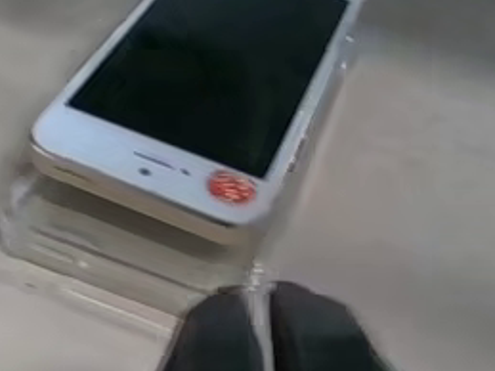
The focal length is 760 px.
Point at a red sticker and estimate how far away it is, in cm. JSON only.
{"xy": [232, 188], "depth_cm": 16.3}
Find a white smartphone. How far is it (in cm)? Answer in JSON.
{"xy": [180, 125], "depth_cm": 17.2}
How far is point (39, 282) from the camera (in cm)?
15.0
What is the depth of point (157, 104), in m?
0.175
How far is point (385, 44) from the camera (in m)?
0.231
